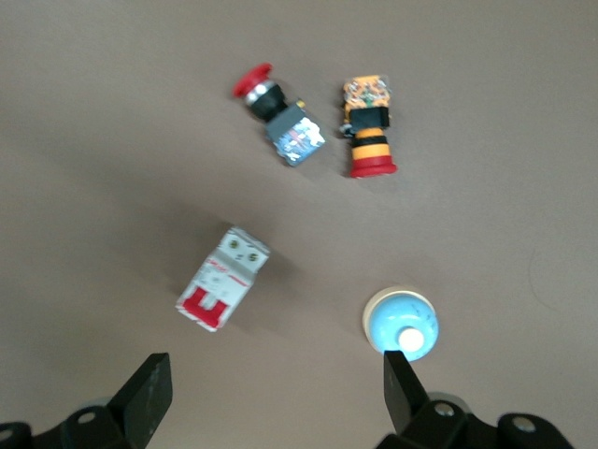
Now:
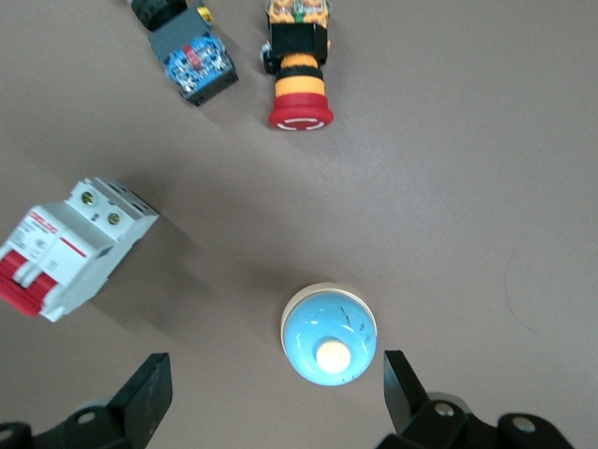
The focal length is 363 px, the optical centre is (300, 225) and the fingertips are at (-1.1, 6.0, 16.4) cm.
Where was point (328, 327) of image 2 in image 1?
[404, 319]
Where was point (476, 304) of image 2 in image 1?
[508, 292]
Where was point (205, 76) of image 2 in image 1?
[305, 149]
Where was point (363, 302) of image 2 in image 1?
[425, 298]
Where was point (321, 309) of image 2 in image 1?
[397, 307]
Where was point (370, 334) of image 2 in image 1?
[434, 321]
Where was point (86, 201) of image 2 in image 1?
[233, 246]
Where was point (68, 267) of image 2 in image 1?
[234, 294]
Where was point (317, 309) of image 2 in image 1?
[393, 307]
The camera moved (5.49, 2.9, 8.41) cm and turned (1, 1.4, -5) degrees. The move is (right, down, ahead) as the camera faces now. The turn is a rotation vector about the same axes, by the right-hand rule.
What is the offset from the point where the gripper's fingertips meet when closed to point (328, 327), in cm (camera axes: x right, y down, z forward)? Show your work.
In image 1: (404, 319)
Lens distortion: small
Corrected for the turn = (404, 319) rotated by (-1, -1.4, 5) degrees = (386, 333)
Parallax in x = 386 - 328 = 58 px
Pixels from centre = 386 - 300 = 86 px
Depth = (focal length × move right - pixels from centre × move ahead) / parallax = (363 × 5.49 - 86 × 8.41) / 58 = (1992.87 - 723.26) / 58 = 1269.61 / 58 = 21.9 cm
Right of the camera = (x - centre x) × depth / focal length = (328 - 300) × 21.9 / 363 = 1.7 cm
Down from the camera = (y - centre y) × depth / focal length = (327 - 225) × 21.9 / 363 = 6.2 cm
Offset = (right, down, depth) - fingertips = (1.7, 6.2, 21.9) - (-1.1, 6.0, 16.4) = (2.8, 0.2, 5.5) cm
Would closing now pinch that exact spot? no
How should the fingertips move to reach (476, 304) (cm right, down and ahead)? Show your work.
In image 1: (508, 292)
Lens distortion: small, but the shift is too small to rely on once the turn is undone
Estimated depth ≈ 25.2 cm
Right of the camera = (x - centre x) × depth / focal length = (476 - 300) × 25.2 / 363 = 12.2 cm
Down from the camera = (y - centre y) × depth / focal length = (304 - 225) × 25.2 / 363 = 5.5 cm
Offset = (right, down, depth) - fingertips = (12.2, 5.5, 25.2) - (-1.1, 6.0, 16.4) = (13.3, -0.5, 8.8) cm
Would closing now pinch that exact spot? no
